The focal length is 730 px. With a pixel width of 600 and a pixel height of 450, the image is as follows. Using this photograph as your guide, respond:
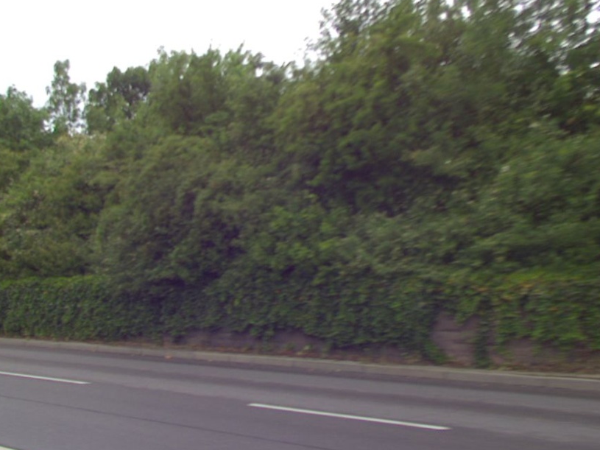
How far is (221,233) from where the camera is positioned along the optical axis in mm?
14753

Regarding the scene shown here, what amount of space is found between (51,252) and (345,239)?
28.0 feet

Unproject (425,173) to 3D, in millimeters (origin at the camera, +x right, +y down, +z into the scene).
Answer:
(2214, -877, 13619)

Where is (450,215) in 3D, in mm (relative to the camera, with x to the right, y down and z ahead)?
(2494, -135, 12820)

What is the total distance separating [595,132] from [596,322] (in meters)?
3.05

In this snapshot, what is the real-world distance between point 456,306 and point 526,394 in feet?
7.15

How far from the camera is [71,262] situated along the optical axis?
17676mm

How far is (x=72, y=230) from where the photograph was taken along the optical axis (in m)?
18.5

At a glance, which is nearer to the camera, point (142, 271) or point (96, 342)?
point (142, 271)

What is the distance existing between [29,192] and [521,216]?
14.3 metres

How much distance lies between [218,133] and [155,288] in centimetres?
511

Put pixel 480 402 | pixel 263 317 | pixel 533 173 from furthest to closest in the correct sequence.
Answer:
1. pixel 263 317
2. pixel 533 173
3. pixel 480 402

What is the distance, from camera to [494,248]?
11434 millimetres

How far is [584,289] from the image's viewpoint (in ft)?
35.5

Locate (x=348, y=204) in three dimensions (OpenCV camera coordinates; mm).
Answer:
(882, -362, 14042)

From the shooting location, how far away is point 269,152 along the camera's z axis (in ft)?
52.5

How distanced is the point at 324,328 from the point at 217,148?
5097 mm

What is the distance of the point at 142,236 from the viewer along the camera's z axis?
15.2 m

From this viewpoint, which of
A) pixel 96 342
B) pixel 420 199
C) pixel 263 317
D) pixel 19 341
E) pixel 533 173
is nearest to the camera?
pixel 533 173

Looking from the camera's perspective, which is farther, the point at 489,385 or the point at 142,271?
the point at 142,271

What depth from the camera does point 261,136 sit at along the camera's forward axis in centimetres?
1635

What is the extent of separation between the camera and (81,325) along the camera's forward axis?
658 inches

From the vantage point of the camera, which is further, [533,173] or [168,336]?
[168,336]
